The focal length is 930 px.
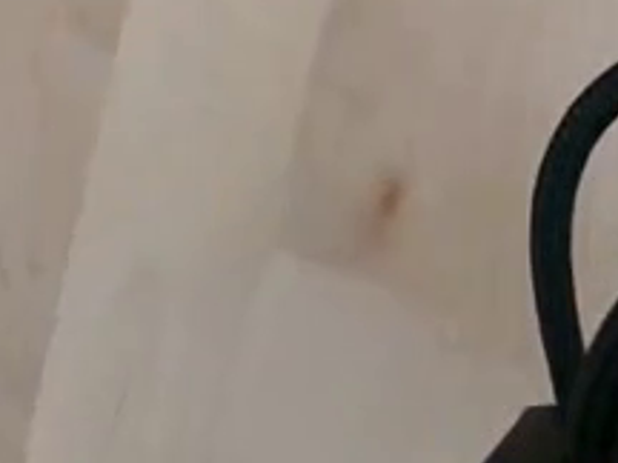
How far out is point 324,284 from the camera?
0.776 ft

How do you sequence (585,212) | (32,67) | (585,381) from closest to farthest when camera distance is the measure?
(585,381)
(585,212)
(32,67)

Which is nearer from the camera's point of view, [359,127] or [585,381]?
[585,381]

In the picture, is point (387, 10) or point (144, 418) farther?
point (144, 418)

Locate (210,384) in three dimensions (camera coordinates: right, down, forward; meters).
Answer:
(-0.024, 0.040, 0.245)

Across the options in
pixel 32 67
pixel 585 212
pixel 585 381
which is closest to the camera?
pixel 585 381

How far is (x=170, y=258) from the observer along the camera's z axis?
0.24 metres

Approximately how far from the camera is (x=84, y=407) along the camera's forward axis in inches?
9.89

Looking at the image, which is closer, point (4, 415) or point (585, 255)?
point (585, 255)

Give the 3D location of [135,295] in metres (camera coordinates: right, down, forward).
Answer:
(-0.042, 0.017, 0.246)

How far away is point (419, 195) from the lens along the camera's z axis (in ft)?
0.76

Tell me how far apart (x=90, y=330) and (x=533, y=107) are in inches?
4.95

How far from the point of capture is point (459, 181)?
0.23 m

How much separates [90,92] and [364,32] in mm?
69

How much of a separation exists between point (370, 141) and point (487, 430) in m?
0.08

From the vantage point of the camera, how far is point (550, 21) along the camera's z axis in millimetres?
220

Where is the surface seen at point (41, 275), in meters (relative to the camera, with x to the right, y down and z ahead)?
(-0.066, 0.012, 0.250)

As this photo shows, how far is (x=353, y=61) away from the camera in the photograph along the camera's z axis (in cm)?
23.0

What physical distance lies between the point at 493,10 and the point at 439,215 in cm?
5.2

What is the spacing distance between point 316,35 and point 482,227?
6.2 cm

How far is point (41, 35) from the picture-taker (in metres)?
0.24

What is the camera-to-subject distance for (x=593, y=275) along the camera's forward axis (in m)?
0.22
